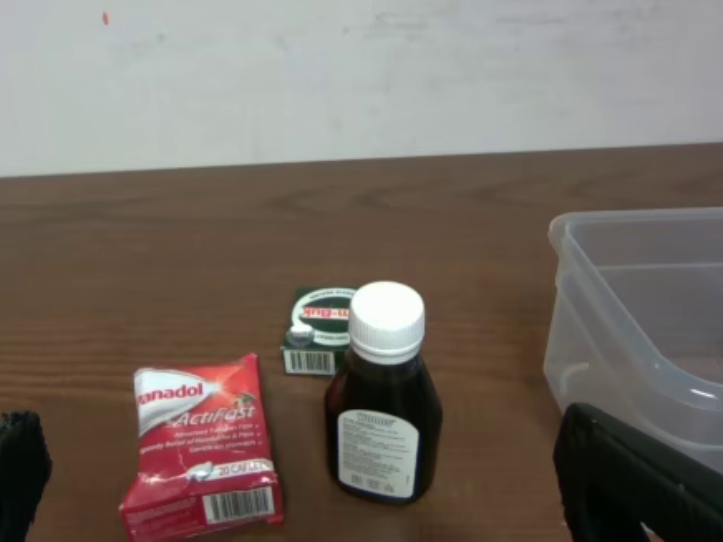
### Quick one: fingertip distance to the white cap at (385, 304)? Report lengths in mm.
It's 125 mm.

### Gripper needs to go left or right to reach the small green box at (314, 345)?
Right, as far as I can tell.

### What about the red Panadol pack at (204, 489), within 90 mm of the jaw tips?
No.

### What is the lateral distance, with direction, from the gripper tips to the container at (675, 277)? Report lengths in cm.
21.8 cm right, roughly.

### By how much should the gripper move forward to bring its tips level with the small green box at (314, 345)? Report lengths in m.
Still 0.194 m.

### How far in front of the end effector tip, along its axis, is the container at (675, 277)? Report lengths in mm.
The container at (675, 277) is 191 mm ahead.

